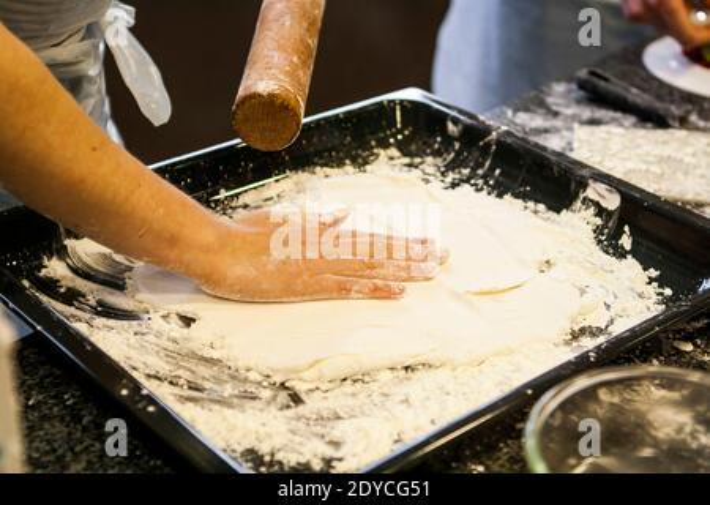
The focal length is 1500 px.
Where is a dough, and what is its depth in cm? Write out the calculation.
Pixel: (411, 325)
Opposite edges: (136, 297), (590, 240)
Apparent size = √((590 - 136)² + (297 - 240)²) = 458 px
Physical size ≈ 34.0 cm
Distance = focal length × physical size / apparent size = 1500 × 34.0 / 458 = 111.4 cm
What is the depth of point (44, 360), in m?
1.062
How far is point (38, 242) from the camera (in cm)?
116.4
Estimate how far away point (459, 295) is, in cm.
113.5
